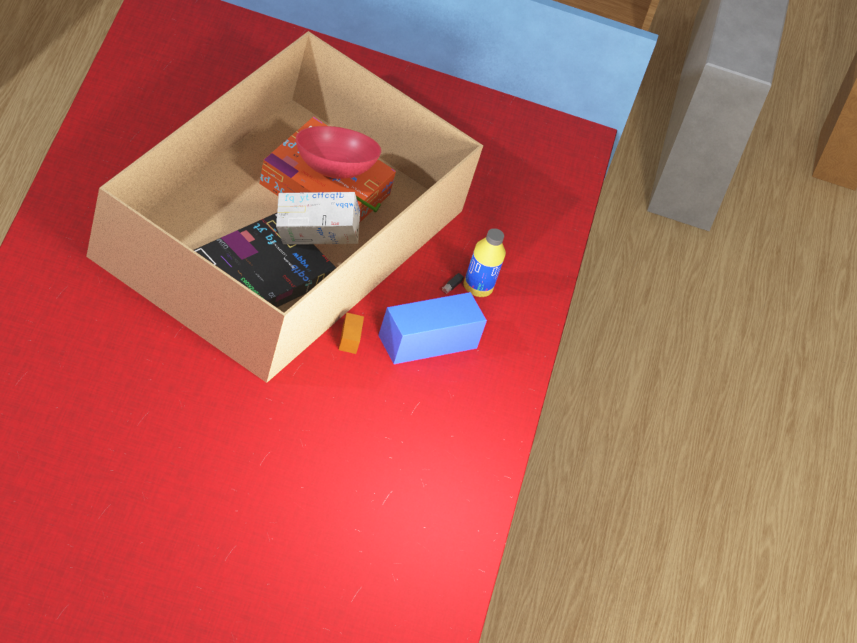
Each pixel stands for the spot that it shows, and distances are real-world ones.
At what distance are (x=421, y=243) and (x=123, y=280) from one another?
559 mm

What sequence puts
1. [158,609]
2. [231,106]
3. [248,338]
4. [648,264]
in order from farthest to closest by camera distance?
[648,264]
[231,106]
[248,338]
[158,609]

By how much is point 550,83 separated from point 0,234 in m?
1.307

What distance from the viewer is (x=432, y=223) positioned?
4848 millimetres

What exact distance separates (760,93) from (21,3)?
1.721m

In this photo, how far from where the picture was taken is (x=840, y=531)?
568.9cm

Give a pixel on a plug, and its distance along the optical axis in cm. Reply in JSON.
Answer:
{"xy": [453, 283], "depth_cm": 480.9}

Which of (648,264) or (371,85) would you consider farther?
(648,264)

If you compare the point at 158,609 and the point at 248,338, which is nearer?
the point at 158,609

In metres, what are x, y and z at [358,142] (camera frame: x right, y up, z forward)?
(-0.126, 0.324, 4.867)

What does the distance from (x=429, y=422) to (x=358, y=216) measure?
404 millimetres

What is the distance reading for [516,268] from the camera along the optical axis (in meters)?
4.887

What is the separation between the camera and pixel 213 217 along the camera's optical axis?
15.746 feet

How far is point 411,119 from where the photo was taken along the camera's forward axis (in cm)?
490.1

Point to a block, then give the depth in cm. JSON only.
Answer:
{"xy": [351, 333], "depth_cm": 464.4}

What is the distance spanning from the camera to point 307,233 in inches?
184.99

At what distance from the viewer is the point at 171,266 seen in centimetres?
454.9

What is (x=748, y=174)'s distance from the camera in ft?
20.978

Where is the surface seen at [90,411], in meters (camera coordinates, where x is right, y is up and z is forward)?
(-0.558, -0.149, 4.438)
